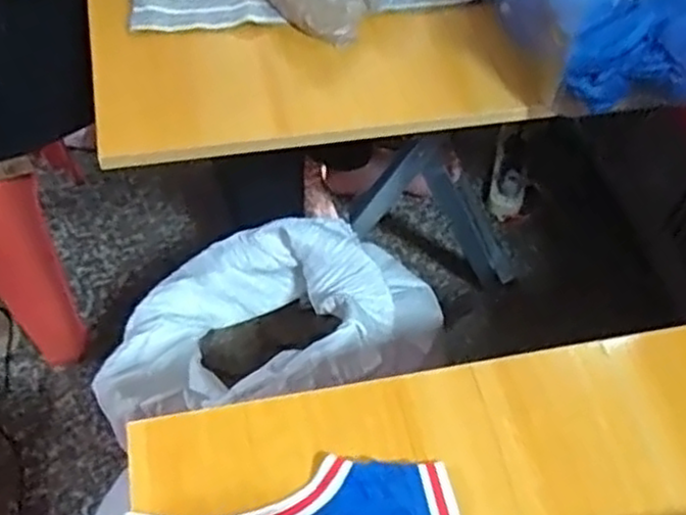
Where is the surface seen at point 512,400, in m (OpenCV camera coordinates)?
(0.105, 0.088, 0.460)

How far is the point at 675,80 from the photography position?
22.04 inches

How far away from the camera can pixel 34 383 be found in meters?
1.023

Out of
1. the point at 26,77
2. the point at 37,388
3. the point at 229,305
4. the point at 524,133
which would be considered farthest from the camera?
the point at 524,133

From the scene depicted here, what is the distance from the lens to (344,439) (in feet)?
1.429

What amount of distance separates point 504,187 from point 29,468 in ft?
2.675

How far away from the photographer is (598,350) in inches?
19.18

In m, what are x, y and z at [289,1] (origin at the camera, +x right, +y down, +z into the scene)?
(-0.042, -0.203, 0.597)

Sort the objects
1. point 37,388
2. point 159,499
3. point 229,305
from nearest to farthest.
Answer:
point 159,499 → point 229,305 → point 37,388

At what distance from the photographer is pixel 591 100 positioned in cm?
54.6

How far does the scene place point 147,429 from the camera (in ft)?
1.440

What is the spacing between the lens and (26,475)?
3.087ft

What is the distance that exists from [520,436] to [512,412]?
1.6cm

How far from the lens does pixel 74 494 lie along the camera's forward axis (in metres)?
0.919

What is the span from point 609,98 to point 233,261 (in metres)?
0.415

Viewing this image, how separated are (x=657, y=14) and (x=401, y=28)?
203 mm

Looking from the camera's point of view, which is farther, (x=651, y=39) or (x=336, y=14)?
(x=336, y=14)

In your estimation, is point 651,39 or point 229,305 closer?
point 651,39

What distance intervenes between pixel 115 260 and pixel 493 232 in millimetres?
602

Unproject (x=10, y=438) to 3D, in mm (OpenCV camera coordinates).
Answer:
(-424, 231, 972)

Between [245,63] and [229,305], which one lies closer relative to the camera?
[245,63]

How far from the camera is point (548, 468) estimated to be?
437 mm

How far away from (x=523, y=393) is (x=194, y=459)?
20.2cm
